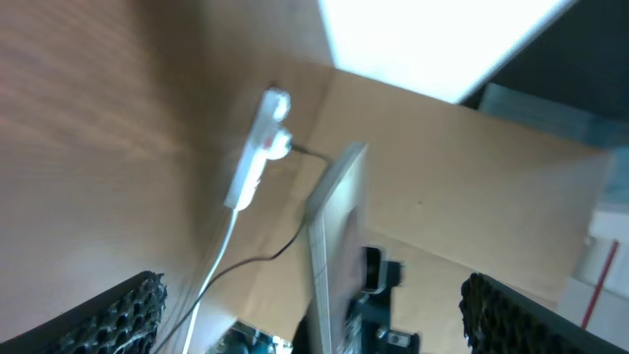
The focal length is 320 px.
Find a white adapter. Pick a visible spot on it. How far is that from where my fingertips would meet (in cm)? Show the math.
Where the fingertips would meet: pixel (314, 290), depth ≈ 9.5 cm
White adapter: pixel (267, 146), depth ≈ 50.8 cm
Ahead = object depth - fingertip depth = 50.8 - 9.5 = 41.3 cm
Right of the fingertips ≈ -7.8 cm
Down from the fingertips ≈ -8.3 cm
Straight-line distance = √(ahead² + right² + down²) = √(41.3² + (-7.8)² + (-8.3)²) = 42.8 cm
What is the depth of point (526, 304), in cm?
7.4
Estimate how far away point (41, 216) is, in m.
0.228
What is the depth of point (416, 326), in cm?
86.7
